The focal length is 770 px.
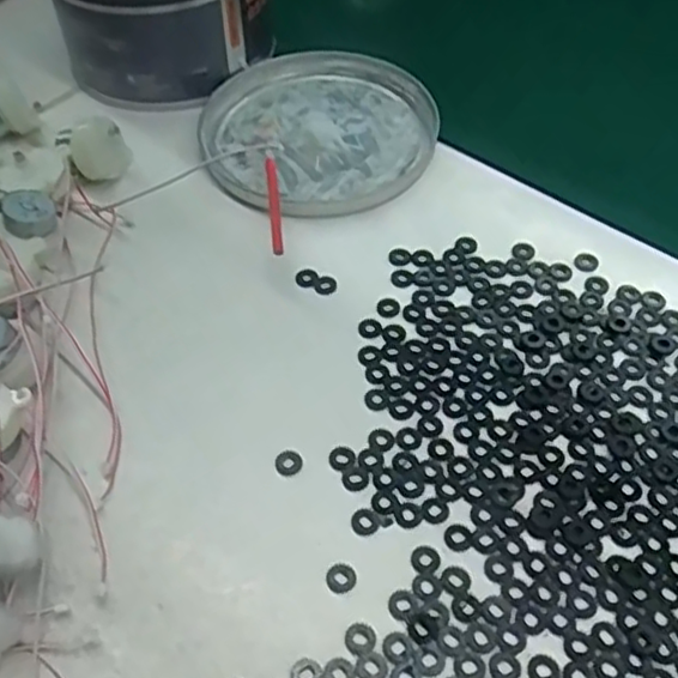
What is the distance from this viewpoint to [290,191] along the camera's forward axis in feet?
1.356

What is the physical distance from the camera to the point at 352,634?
266 millimetres

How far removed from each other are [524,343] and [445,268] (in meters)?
0.055

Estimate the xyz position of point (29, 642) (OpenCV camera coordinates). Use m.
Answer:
(-0.107, 0.105, 0.264)

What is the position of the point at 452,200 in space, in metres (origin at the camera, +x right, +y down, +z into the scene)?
(0.057, -0.070, 0.395)

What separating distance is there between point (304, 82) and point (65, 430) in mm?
261

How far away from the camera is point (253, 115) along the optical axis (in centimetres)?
45.2

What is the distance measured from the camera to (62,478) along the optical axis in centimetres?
30.7

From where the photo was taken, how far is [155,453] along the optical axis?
0.314 m

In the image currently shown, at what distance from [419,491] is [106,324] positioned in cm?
16.2

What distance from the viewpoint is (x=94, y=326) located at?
1.147 feet

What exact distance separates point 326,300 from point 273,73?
17.8 cm

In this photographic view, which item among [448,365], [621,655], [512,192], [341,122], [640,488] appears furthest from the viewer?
[341,122]

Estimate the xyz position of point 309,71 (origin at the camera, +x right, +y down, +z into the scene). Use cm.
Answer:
(-1.8, -16.2, 47.0)

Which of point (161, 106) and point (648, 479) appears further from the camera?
point (161, 106)

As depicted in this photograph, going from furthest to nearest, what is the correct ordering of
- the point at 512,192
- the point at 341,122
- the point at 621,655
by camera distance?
the point at 341,122
the point at 512,192
the point at 621,655

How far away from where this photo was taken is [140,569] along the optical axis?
282 millimetres

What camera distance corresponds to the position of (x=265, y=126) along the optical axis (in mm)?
443

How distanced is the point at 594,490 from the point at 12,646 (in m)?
0.218

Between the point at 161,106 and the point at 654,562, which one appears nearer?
the point at 654,562

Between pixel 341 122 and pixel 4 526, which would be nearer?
pixel 4 526

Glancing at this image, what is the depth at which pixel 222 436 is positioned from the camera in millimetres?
318

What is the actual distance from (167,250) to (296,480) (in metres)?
0.149
